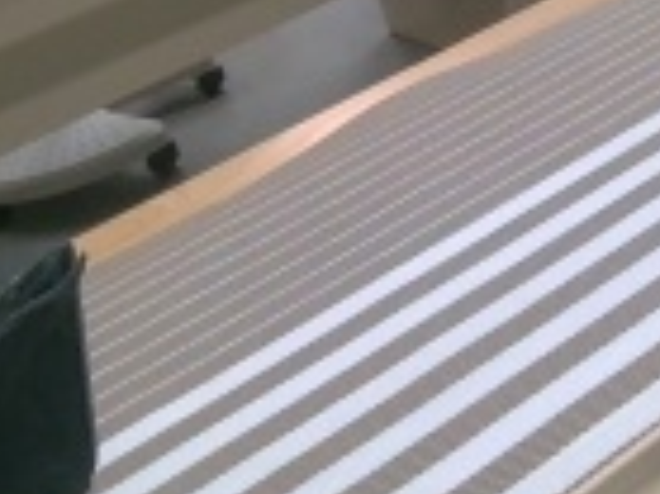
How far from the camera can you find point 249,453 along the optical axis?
0.309 metres

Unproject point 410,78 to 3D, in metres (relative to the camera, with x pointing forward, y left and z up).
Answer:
(0.547, -0.044, 0.090)

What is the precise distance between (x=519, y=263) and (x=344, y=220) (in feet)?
0.283

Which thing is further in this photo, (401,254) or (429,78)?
(429,78)

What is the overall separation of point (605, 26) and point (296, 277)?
0.211 m

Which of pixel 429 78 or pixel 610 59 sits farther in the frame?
pixel 429 78

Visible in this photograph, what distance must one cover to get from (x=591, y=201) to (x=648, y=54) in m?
0.120

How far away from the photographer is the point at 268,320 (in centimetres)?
36.4

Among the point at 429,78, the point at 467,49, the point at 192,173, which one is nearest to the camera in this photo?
the point at 429,78

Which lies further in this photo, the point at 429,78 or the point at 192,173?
the point at 192,173

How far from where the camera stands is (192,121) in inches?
84.05

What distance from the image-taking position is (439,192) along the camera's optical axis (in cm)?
40.2

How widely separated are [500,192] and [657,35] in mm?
137

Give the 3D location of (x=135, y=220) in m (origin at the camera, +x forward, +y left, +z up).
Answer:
(0.510, 0.092, 0.013)

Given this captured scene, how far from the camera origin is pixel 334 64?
7.165 feet

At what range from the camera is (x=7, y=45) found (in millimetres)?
1398

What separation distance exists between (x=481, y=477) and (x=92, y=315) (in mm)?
188

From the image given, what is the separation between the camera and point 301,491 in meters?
0.289

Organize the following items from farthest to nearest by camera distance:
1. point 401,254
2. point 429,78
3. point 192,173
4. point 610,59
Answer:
point 192,173
point 429,78
point 610,59
point 401,254

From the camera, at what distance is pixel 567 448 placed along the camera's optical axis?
0.269m

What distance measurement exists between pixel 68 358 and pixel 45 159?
191.8 centimetres

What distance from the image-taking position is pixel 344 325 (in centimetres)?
34.8

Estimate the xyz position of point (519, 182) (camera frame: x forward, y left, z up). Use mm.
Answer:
(389, -73, 25)
